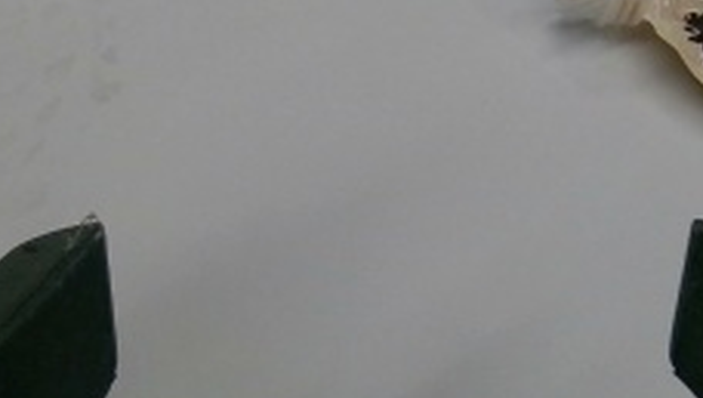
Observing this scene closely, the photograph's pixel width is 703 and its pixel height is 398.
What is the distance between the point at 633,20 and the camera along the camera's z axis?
23.6cm

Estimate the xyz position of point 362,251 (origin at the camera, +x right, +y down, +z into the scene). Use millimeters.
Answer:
(3, 15, 192)

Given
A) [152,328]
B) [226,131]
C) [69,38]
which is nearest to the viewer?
[152,328]

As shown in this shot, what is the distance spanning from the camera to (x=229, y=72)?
251 mm

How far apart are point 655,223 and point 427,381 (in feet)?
0.26

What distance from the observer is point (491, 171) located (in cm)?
20.7

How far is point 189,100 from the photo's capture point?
243 millimetres

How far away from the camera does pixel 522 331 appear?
17.0 centimetres

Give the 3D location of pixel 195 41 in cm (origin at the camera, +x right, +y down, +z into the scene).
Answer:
(-6.2, -6.3, 26.6)

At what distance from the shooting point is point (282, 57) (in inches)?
9.99

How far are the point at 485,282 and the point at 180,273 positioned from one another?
86mm

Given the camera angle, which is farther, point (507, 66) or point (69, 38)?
point (69, 38)

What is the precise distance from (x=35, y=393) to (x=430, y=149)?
0.16m

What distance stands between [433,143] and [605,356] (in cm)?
8.5

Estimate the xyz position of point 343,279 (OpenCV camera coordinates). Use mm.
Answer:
(-2, 22, 186)

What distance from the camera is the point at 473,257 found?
0.19 meters

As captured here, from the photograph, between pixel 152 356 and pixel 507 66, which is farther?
pixel 507 66

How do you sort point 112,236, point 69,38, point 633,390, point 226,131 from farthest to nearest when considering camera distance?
point 69,38 > point 226,131 > point 112,236 > point 633,390

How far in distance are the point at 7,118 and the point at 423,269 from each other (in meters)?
0.17

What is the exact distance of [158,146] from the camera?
22.8 centimetres

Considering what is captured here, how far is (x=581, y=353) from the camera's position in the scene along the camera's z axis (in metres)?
0.17

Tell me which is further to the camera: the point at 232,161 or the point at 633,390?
the point at 232,161

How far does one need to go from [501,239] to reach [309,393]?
0.226 feet
